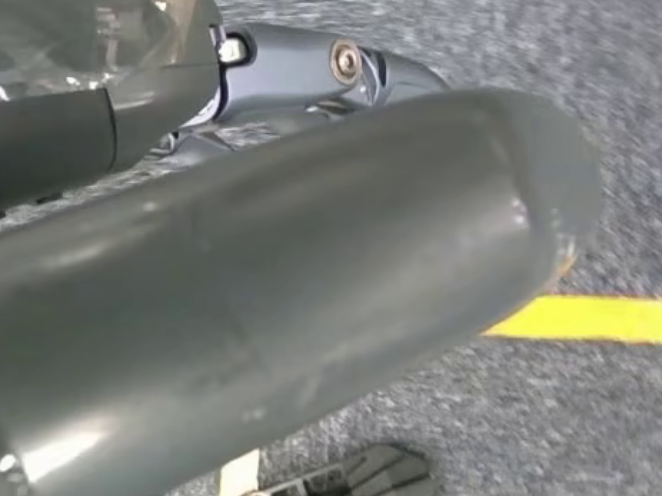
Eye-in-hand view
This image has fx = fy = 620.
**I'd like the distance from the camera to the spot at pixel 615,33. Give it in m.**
Roughly 0.488 meters from the viewpoint.

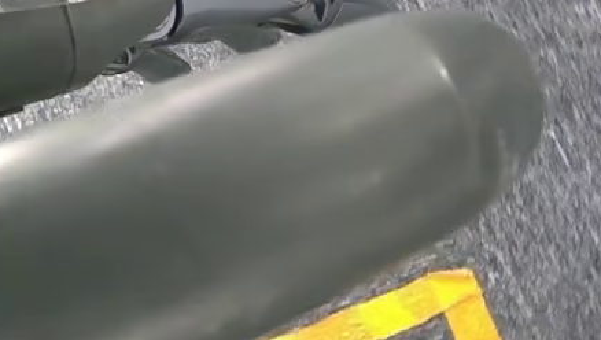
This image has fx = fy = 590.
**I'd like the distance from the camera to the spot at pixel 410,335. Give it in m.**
Roughly 0.490 meters from the viewpoint.

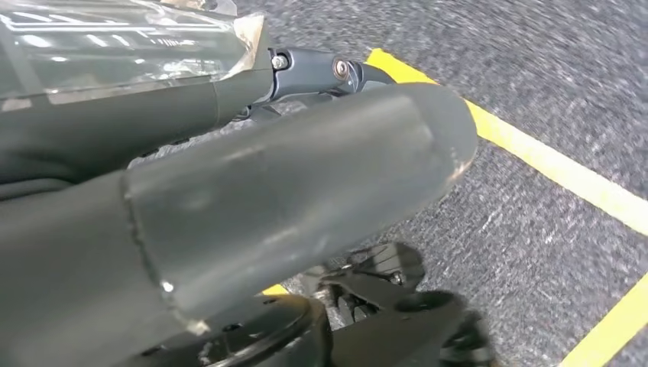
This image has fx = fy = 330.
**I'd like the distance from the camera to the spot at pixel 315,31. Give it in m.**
Roughly 0.501 meters from the viewpoint.

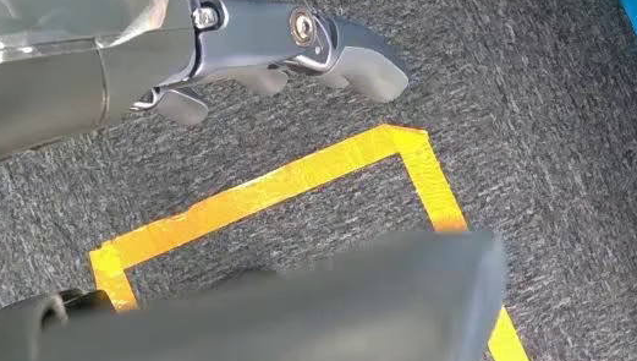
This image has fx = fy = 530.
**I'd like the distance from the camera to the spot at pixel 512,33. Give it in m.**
Roughly 0.578 meters from the viewpoint.

